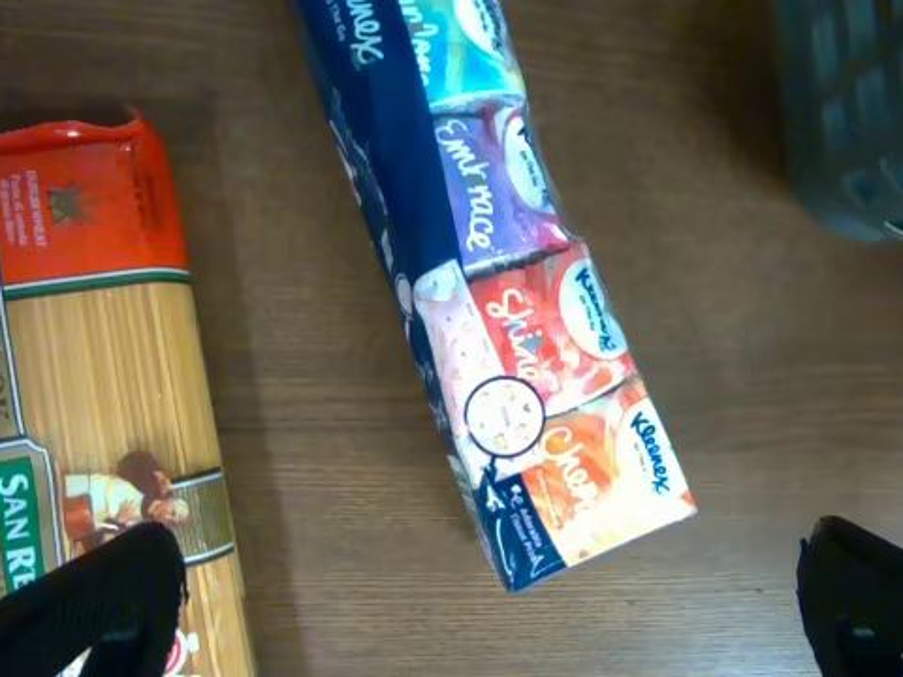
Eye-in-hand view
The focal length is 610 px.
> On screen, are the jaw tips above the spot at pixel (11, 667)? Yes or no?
Yes.
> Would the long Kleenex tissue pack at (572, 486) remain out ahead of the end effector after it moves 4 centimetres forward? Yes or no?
Yes.
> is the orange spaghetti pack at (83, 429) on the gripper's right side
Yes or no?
No.
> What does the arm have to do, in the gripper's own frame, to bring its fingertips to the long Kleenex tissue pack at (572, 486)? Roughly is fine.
Move the gripper 2 centimetres to the right, 6 centimetres down and 9 centimetres forward.
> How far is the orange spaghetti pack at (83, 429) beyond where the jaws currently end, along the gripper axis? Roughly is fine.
It's 11 centimetres.
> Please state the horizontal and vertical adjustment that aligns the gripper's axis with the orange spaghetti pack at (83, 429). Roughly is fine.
In the gripper frame, pointing the fingers straight at the orange spaghetti pack at (83, 429) calls for a shift of 15 centimetres to the left and 5 centimetres down.
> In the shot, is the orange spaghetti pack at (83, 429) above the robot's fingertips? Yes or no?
Yes.
